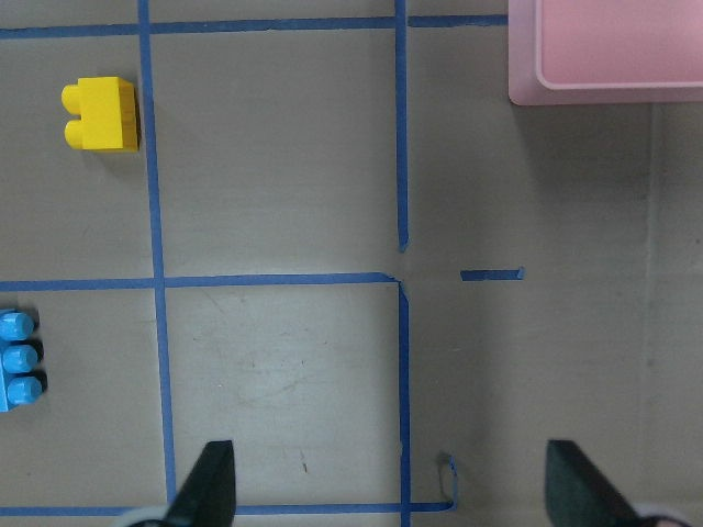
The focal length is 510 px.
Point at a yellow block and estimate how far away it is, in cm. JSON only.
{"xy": [102, 113], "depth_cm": 45.7}
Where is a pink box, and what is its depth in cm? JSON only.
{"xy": [604, 56], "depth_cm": 47.3}
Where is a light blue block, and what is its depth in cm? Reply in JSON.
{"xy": [20, 357], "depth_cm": 48.4}
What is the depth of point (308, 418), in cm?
51.5
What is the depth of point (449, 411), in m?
0.513
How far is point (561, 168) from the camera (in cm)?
48.7
